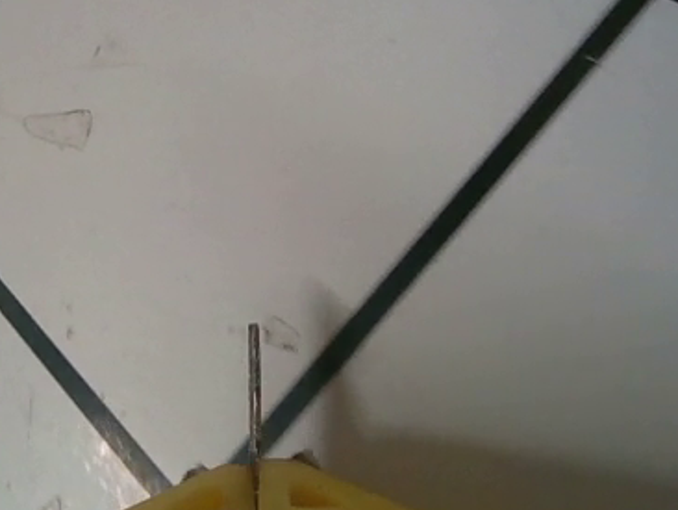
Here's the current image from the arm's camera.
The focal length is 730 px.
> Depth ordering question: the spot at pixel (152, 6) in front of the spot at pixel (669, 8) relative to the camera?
nope
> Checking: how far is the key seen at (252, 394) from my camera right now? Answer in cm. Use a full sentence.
The camera sees the key seen at (252, 394) at a depth of 10.6 cm.
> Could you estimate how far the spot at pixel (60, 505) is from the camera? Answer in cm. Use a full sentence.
From the lens, the spot at pixel (60, 505) is about 11.3 cm away.
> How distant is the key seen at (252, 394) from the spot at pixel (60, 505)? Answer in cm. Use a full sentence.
A string stretched from the spot at pixel (60, 505) to the key seen at (252, 394) would measure 3.9 cm.
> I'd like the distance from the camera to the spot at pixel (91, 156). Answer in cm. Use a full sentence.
In camera coordinates, the spot at pixel (91, 156) has a depth of 12.3 cm.
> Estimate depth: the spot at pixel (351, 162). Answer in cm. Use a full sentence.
The estimated depth of the spot at pixel (351, 162) from the camera is 10.9 cm.
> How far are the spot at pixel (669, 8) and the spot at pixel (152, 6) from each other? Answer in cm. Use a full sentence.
The direct distance between the spot at pixel (669, 8) and the spot at pixel (152, 6) works out to 8.0 cm.
